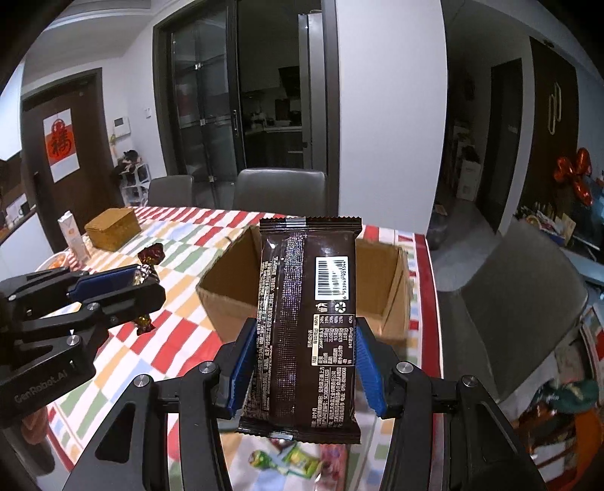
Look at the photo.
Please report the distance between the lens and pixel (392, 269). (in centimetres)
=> 30.6 centimetres
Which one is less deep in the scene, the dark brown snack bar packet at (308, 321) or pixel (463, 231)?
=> The dark brown snack bar packet at (308, 321)
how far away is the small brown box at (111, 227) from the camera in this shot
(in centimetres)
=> 56.4 centimetres
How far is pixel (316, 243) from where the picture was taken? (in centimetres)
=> 12.4 centimetres
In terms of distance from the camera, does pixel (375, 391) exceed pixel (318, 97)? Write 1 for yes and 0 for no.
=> 0
